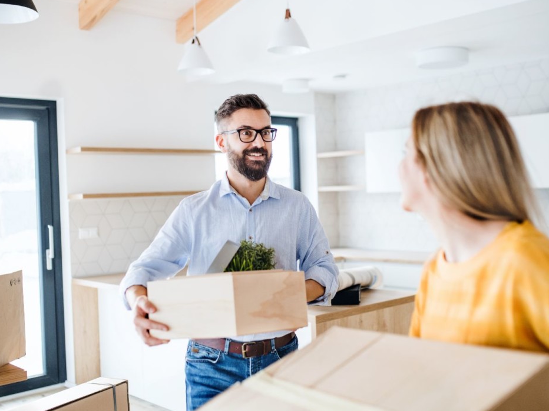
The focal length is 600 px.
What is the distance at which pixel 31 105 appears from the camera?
422 cm

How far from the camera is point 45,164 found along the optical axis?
4317 mm

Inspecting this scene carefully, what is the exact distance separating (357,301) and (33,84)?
2.70m

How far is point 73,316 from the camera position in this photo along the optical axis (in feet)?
14.1

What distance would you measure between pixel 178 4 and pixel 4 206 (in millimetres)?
1976

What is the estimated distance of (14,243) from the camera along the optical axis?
4206 millimetres

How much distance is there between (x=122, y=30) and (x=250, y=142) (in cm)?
306

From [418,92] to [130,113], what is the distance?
2.62m

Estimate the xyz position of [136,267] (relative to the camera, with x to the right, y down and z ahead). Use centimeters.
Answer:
(-41, 18, 178)

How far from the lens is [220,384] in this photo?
6.09ft

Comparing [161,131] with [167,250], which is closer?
[167,250]

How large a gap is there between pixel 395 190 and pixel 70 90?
2.88 meters

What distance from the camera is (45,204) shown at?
14.2 ft

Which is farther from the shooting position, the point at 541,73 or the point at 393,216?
the point at 393,216

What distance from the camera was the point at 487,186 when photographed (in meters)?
0.97

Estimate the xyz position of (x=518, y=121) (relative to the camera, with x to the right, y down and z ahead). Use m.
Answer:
(1.85, -0.64, 4.50)

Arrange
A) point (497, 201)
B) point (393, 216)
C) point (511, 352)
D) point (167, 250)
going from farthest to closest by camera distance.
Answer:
point (393, 216) > point (167, 250) > point (497, 201) > point (511, 352)

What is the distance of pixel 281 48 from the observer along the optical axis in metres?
3.42

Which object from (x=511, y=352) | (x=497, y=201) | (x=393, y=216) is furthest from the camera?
(x=393, y=216)

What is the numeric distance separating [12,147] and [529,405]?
13.5 feet

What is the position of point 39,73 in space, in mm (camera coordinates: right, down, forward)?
(-1612, -907, 4120)

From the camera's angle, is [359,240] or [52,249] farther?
[359,240]

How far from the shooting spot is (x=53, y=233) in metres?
4.33
